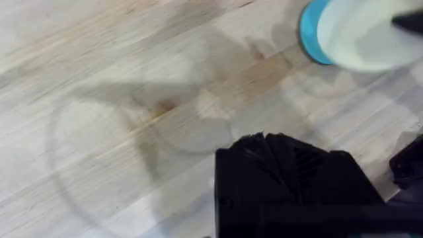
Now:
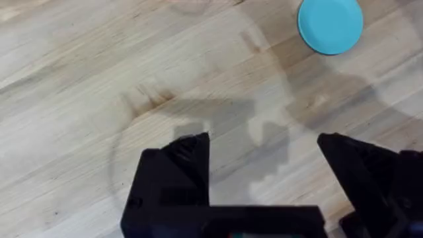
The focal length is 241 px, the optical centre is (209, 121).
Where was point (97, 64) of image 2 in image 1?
[82, 67]
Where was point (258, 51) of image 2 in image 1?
[262, 58]
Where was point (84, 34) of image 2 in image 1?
[64, 28]
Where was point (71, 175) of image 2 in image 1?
[53, 202]
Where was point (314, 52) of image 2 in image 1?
[313, 61]
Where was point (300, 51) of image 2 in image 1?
[301, 60]
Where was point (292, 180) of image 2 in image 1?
hidden
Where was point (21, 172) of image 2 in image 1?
out of view
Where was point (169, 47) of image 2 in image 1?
[169, 50]
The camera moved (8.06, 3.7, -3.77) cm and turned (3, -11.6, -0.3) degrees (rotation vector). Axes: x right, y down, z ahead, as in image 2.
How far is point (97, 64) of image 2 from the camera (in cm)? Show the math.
Match in image 1: (82, 67)
Lens distortion: small
Corrected for the turn = (82, 67) rotated by (-3, 11.6, 0.3) degrees = (140, 83)
Parallax in x = 140 - 97 = 43 px
Pixels from centre = 140 - 209 = -69 px
Depth = (focal length × move right - pixels from centre × move ahead) / parallax = (241 × 8.06 - (-69) × (-3.77)) / 43 = (1942.46 - 260.13) / 43 = 1682.33 / 43 = 39.1 cm
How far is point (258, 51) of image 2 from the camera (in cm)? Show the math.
Match in image 1: (262, 58)
Lens distortion: small
Corrected for the turn = (262, 58) rotated by (-3, 11.6, 0.3) degrees = (316, 68)
Parallax in x = 316 - 258 = 58 px
Pixels from centre = 316 - 209 = 107 px
Depth = (focal length × move right - pixels from centre × move ahead) / parallax = (241 × 8.06 - 107 × (-3.77)) / 58 = (1942.46 - (-403.39)) / 58 = 2345.85 / 58 = 40.4 cm
